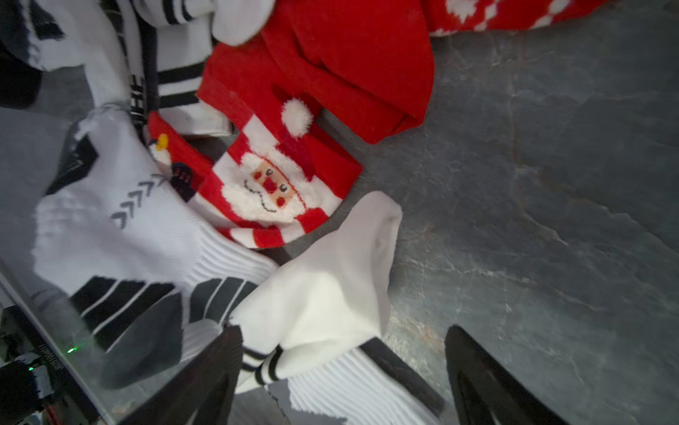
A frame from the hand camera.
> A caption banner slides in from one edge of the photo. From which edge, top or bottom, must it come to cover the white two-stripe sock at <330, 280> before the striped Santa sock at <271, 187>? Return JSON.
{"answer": "bottom"}
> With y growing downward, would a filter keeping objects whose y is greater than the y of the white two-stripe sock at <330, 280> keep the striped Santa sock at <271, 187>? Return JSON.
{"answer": "no"}
